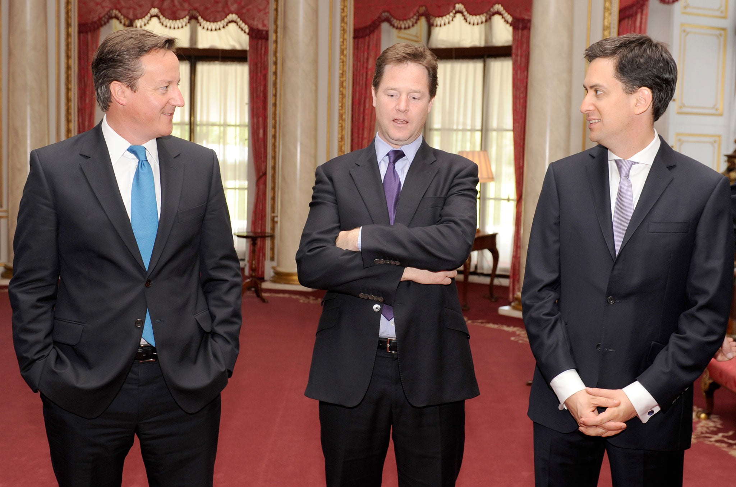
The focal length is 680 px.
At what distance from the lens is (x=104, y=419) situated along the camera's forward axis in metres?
1.87

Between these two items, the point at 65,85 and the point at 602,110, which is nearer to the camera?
the point at 602,110

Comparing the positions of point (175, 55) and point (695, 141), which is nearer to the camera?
point (175, 55)

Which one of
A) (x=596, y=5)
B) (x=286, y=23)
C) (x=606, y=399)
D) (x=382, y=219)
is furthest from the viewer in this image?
(x=286, y=23)

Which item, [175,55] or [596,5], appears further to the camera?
[596,5]

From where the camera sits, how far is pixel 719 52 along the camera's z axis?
7285 millimetres

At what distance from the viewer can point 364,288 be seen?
2.08 m

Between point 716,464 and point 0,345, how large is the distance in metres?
5.58

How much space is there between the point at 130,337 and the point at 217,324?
26 cm

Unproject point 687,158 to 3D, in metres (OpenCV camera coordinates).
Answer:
(0.90, -0.24, 1.94)

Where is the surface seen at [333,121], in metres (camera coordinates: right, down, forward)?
(-0.46, -1.62, 9.08)

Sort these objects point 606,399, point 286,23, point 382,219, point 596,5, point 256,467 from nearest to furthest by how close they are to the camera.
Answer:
point 606,399, point 382,219, point 256,467, point 596,5, point 286,23

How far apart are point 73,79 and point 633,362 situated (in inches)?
355

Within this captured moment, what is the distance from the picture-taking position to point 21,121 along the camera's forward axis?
8.48 meters

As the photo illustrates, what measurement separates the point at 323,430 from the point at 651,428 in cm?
96

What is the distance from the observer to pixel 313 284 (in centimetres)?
212

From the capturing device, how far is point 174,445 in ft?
6.32

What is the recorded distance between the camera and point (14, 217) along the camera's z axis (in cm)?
861

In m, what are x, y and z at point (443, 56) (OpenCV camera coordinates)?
(1.10, -2.71, 9.92)

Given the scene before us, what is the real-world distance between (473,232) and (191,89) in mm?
9642

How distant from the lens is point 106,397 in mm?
1851

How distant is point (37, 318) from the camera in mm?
1873

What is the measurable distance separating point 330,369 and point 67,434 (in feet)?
2.49
